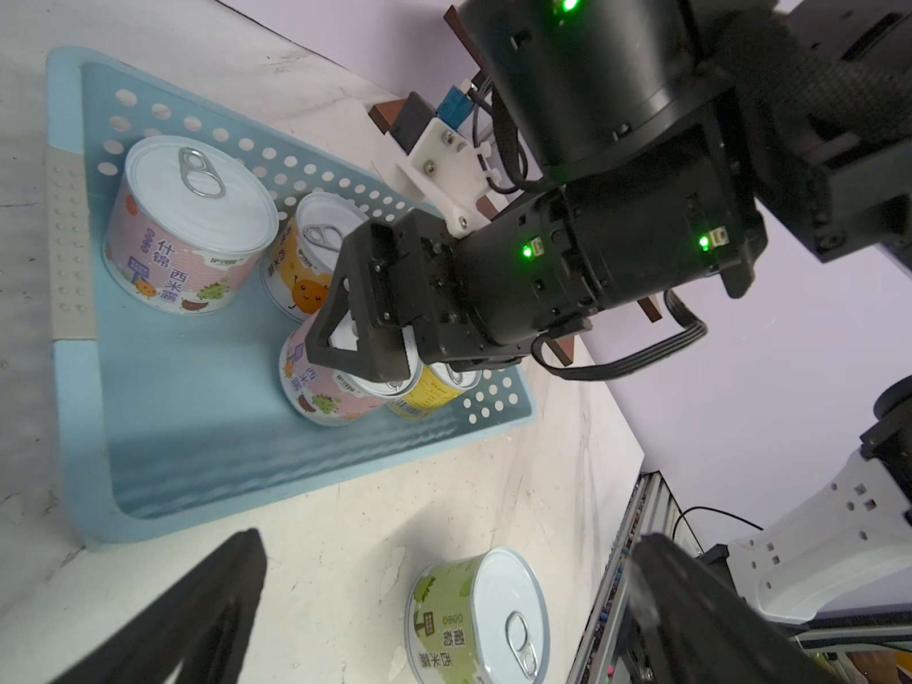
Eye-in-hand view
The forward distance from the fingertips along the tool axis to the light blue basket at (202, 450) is 101 mm.
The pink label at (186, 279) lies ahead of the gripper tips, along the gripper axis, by 140 mm.
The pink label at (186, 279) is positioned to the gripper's left.
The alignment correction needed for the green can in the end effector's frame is 16 mm right and 149 mm down.
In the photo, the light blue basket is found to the left of the gripper.
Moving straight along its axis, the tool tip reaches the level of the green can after 68 mm.
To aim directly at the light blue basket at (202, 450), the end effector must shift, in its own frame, down.
